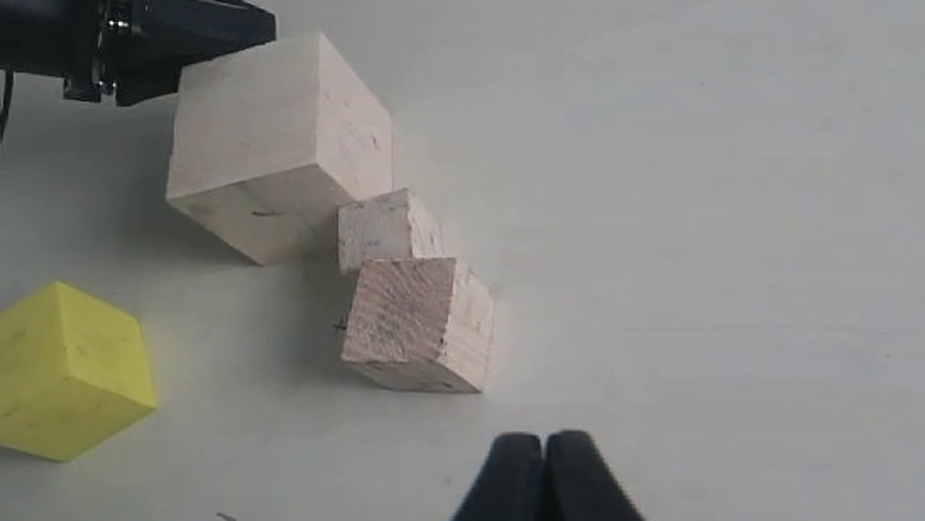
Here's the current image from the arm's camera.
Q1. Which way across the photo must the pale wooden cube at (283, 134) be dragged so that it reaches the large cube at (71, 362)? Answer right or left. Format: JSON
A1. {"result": "left"}

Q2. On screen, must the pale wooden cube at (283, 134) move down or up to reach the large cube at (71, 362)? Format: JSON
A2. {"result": "down"}

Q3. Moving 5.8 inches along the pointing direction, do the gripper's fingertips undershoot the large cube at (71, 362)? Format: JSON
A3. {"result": true}

